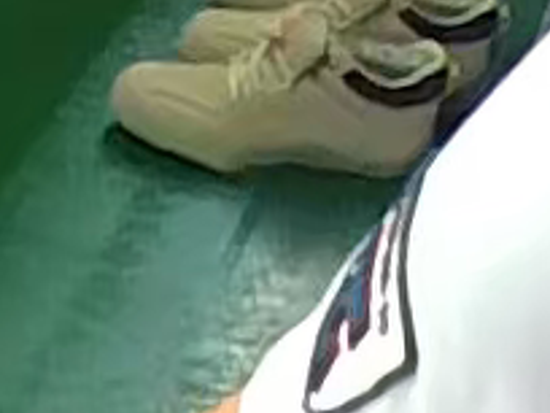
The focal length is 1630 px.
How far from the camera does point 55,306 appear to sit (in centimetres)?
120.7

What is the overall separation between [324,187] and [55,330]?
10.62 inches

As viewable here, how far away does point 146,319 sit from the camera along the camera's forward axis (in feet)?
3.997

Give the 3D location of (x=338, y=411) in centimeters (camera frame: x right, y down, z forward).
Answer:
(1.2, 3.9, 31.6)

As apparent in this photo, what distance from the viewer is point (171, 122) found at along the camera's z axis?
1.350m

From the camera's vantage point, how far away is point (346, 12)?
52.84 inches

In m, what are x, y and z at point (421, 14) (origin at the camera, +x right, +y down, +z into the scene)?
(0.126, -0.164, 1.392)

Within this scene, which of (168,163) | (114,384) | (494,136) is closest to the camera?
(494,136)

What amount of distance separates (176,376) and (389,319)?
884mm

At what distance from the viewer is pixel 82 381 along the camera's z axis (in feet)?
3.808

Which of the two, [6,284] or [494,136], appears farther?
[6,284]

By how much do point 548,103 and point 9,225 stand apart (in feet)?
3.335

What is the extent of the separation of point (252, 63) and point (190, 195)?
119 millimetres

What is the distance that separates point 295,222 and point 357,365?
0.995 m

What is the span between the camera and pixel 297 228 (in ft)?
4.265

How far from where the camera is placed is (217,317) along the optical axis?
122.2 centimetres

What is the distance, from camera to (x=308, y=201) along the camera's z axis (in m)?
1.328

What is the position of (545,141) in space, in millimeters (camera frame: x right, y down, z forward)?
(48, -12, 289)

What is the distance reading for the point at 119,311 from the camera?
3.996 feet

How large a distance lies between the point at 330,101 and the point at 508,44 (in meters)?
0.194

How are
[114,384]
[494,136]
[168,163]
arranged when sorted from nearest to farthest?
1. [494,136]
2. [114,384]
3. [168,163]

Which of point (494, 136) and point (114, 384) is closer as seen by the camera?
point (494, 136)
